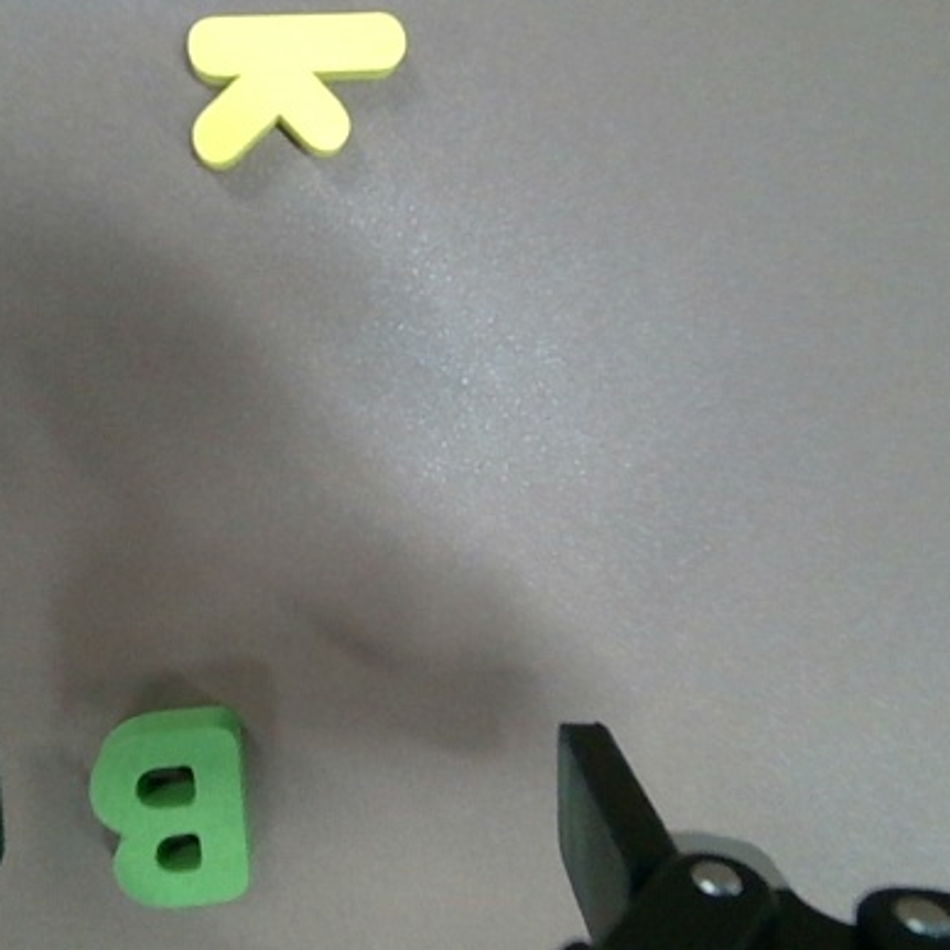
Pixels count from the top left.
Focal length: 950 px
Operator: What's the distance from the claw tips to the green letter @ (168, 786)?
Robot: approx 2.0 cm
